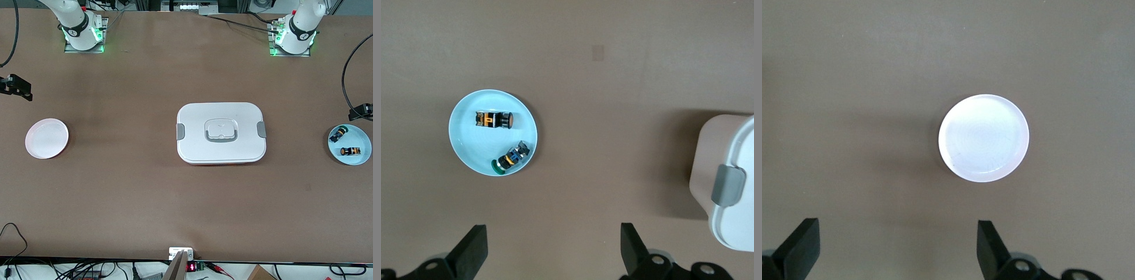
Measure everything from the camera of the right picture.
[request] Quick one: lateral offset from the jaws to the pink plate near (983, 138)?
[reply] Roughly 15.2 centimeters right.
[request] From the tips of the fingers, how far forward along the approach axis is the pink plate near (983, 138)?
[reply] About 40.2 centimeters, forward only.
